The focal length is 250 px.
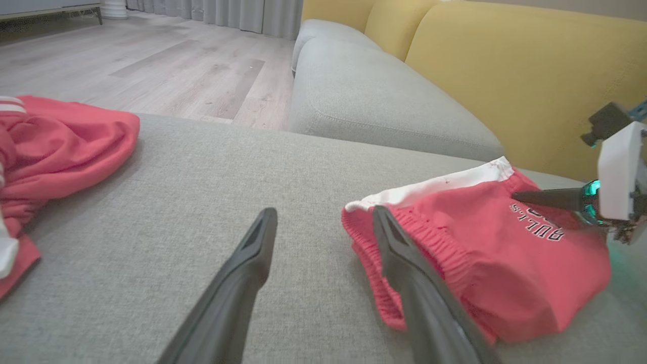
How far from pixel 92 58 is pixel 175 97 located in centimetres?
76.1

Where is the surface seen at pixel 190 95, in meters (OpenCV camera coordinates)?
(-0.698, -0.511, 1.279)

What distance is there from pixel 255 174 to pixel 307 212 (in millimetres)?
75

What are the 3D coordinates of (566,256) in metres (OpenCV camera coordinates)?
(0.219, 0.057, 0.214)

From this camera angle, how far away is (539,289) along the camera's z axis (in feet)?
0.458

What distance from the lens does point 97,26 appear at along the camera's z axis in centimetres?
202.4

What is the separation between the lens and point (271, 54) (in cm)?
234.1

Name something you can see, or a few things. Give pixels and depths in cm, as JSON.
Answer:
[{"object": "wood-plank floor", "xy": [152, 65], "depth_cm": 151.6}]

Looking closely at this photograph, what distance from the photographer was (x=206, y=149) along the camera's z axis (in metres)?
0.283

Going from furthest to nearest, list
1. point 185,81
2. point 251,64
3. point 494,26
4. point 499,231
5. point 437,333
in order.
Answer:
point 251,64
point 185,81
point 494,26
point 499,231
point 437,333

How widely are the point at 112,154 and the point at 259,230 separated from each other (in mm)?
206

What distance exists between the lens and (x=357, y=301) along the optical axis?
0.170 metres

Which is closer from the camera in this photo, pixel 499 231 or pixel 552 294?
pixel 552 294

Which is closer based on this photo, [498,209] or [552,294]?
[552,294]

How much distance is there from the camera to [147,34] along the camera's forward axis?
212.0 centimetres

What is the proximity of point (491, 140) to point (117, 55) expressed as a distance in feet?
7.093

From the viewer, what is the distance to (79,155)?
193 millimetres

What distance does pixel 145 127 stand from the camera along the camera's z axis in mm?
302
